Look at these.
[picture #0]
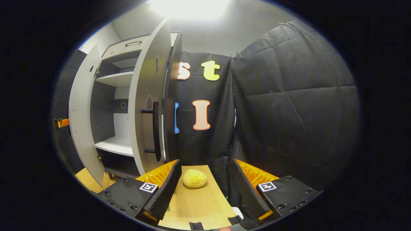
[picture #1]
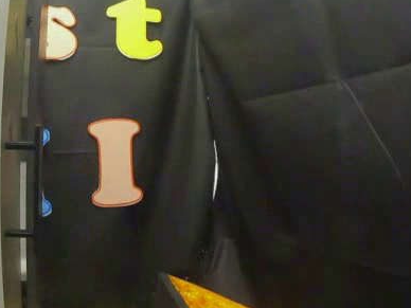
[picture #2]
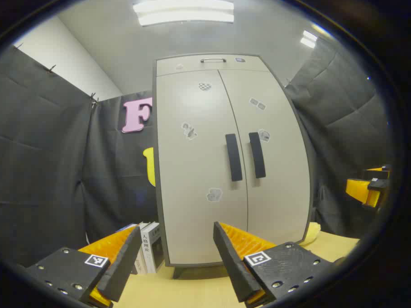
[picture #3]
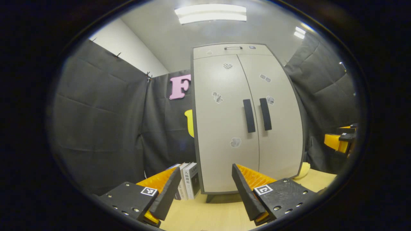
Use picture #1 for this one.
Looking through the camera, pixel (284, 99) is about 0.864 m away.
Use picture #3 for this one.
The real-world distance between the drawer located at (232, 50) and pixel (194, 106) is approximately 0.479 m.
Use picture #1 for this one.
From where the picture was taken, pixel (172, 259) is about 1.187 m away.
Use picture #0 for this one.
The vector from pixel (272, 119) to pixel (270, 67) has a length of 0.407 m.
